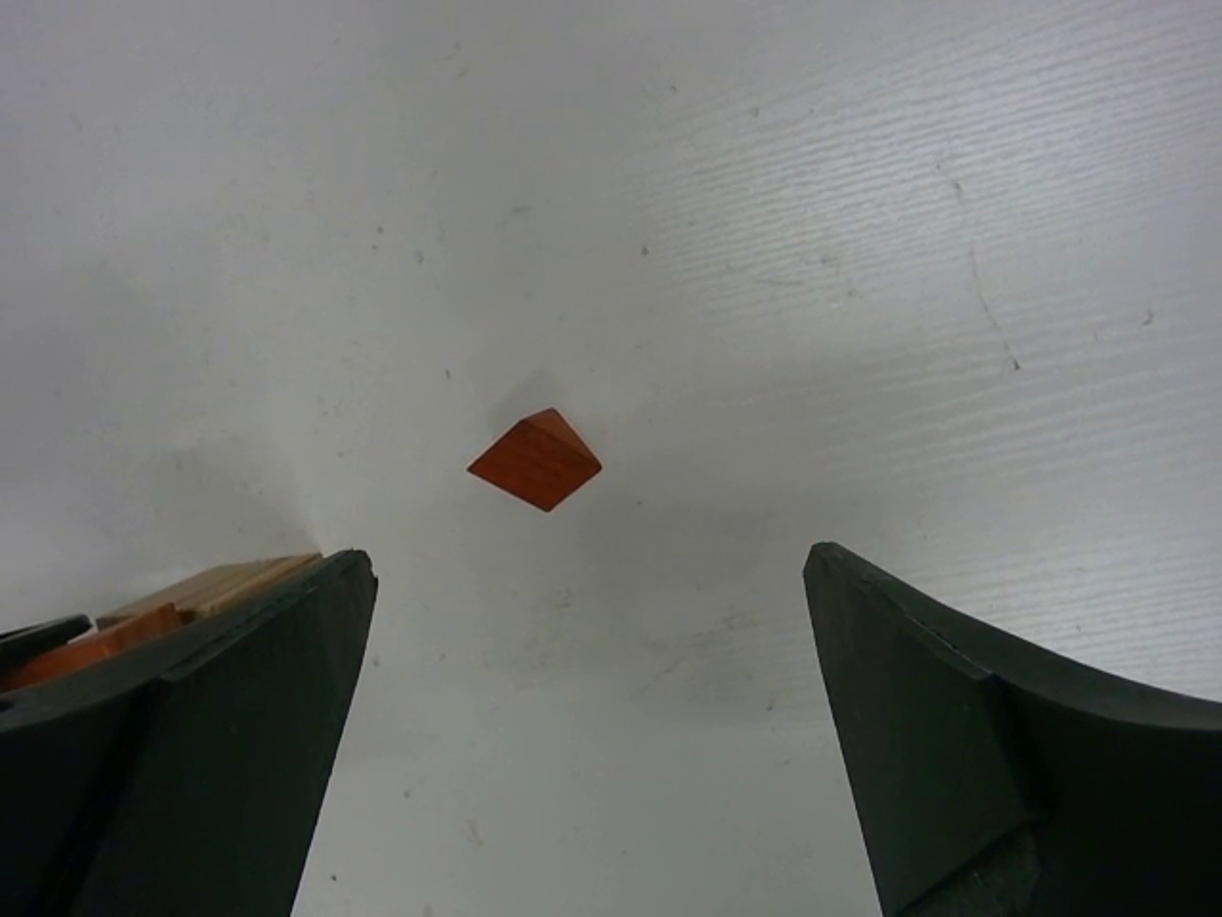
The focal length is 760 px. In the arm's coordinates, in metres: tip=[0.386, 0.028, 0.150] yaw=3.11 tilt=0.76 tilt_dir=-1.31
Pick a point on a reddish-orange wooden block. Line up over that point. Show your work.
Reddish-orange wooden block: at (541, 459)
Spot straight below the gripper: (695, 464)
Error right in the image: about -0.051 m
Error up in the image: about 0.003 m
Image right, in the arm's axes = (cos(yaw), sin(yaw)) = (cos(3.11), sin(3.11)) = (-1.000, 0.032)
Image up, in the arm's axes = (-sin(yaw), cos(yaw)) = (-0.032, -1.000)
Move = error right * image right + error up * image up = -0.051 * (-1.000, 0.032) + 0.003 * (-0.032, -1.000) = (0.051, -0.005) m
Target = tip + move = (0.386, 0.028) + (0.051, -0.005) = (0.437, 0.023) m
Distance to move = sqrt(0.051^2 + (-0.005)^2) = 0.051 m
Lined up before the move (within 0.02 m)? 0.051 >= 0.02, so no
